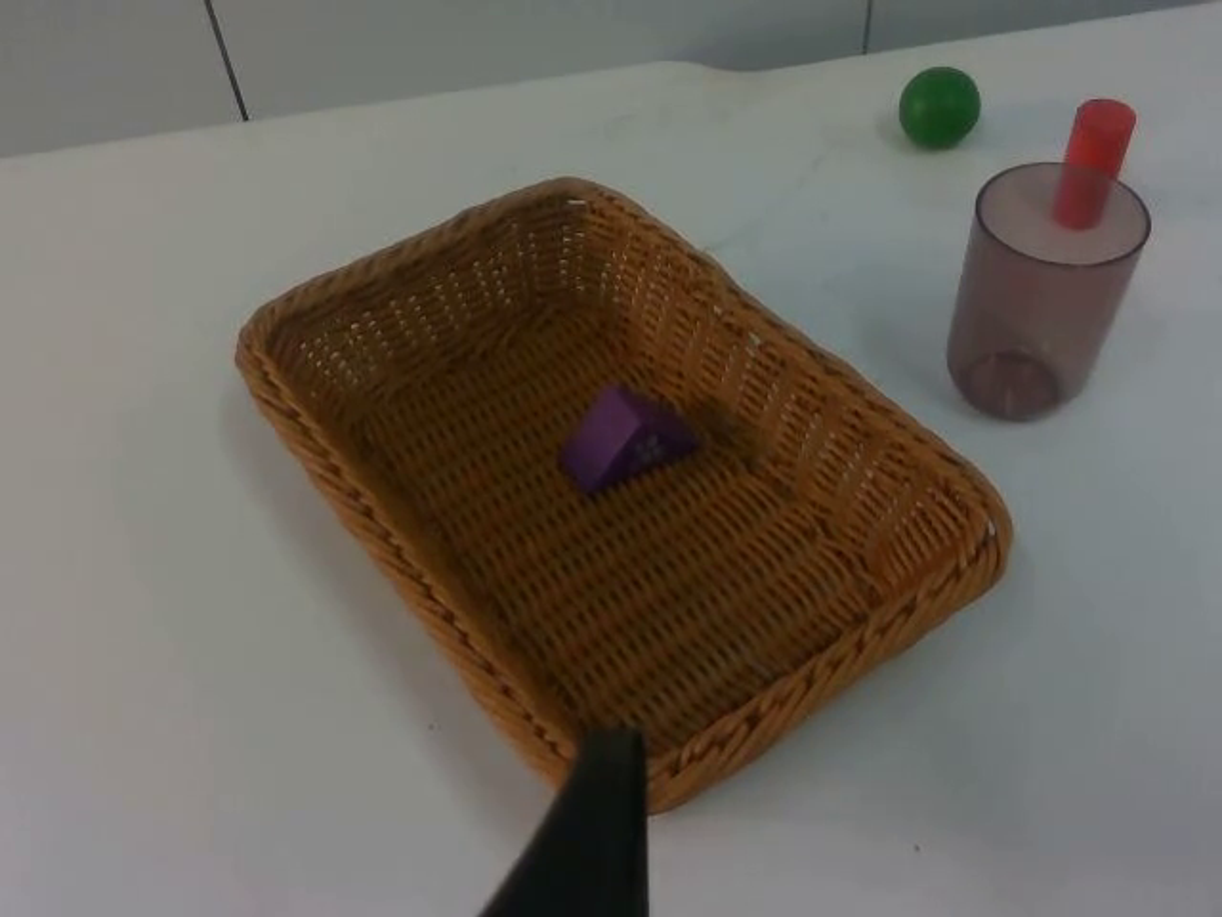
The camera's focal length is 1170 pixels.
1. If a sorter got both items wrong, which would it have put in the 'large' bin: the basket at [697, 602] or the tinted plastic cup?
the tinted plastic cup
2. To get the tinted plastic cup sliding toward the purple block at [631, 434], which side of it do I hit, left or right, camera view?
right
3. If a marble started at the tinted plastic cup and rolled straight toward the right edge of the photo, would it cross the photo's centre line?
no
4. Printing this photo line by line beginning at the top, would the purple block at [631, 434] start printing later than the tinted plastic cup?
yes
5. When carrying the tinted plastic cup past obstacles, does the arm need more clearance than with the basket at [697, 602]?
no
